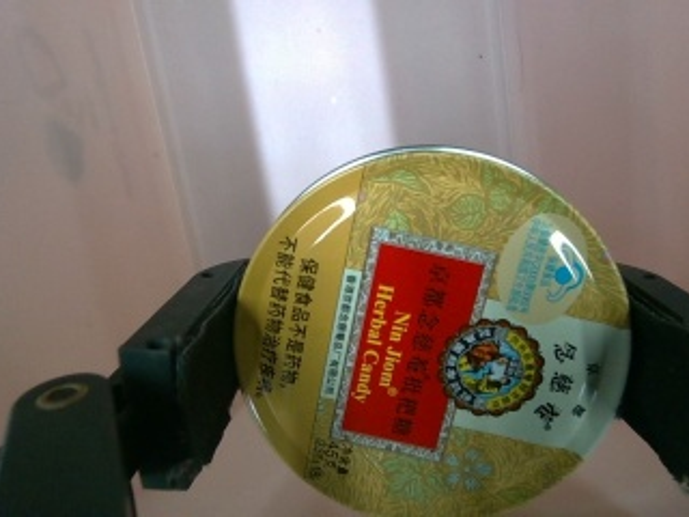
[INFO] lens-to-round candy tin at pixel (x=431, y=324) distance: 70 millimeters
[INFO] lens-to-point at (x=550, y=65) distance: 186 millimeters
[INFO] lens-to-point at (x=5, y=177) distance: 204 millimeters
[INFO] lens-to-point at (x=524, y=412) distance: 72 millimeters
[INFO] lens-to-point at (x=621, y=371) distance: 71 millimeters
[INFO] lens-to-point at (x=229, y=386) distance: 80 millimeters
